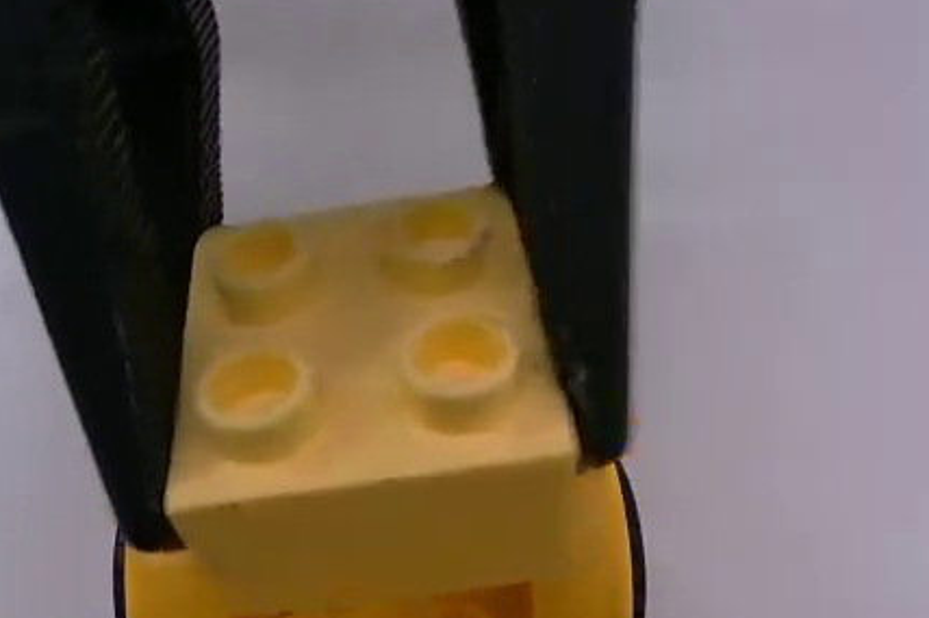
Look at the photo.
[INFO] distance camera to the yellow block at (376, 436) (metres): 0.068
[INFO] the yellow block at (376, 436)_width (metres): 0.031
